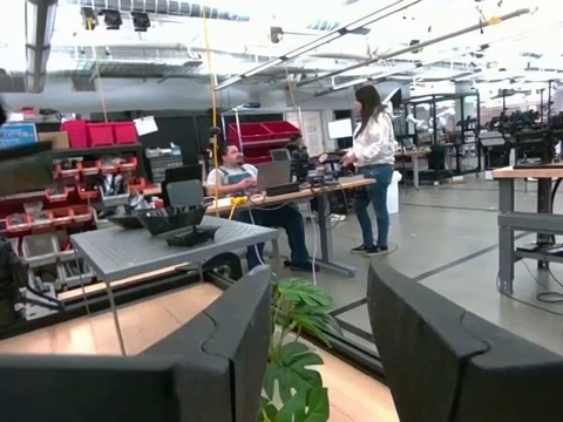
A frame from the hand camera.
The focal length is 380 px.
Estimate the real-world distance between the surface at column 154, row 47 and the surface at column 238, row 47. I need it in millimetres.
around 964 mm
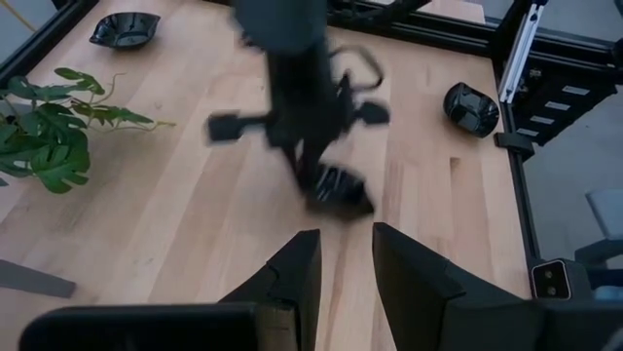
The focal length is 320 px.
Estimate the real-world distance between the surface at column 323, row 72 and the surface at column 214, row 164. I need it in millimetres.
around 218 mm
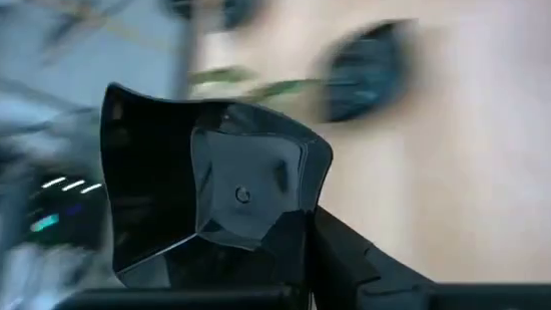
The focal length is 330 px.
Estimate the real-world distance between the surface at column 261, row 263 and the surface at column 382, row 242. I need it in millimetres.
around 230 mm
